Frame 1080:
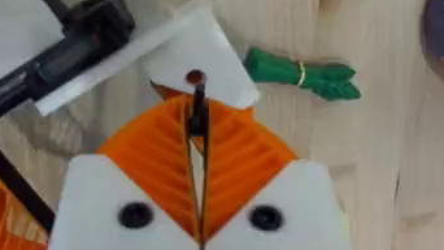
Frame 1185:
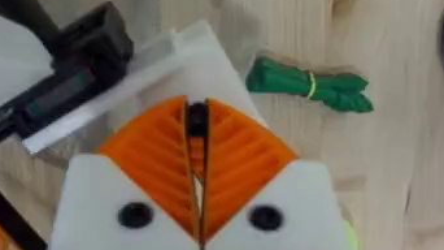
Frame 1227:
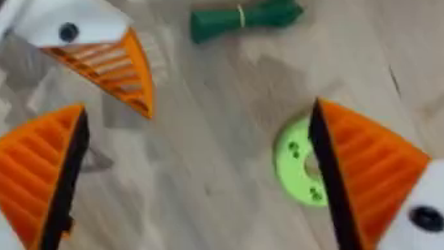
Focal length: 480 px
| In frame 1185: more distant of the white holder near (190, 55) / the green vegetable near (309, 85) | The green vegetable |
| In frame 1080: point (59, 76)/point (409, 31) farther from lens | Point (409, 31) |
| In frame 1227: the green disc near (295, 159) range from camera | 46 cm |
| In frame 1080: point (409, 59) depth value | 44 cm |
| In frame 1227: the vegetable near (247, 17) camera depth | 42 cm |
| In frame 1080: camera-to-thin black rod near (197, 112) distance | 18 cm |
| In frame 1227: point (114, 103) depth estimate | 45 cm |
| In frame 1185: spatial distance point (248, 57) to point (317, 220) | 26 cm |
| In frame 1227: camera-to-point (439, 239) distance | 12 cm |
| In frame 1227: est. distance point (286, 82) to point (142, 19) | 15 cm |
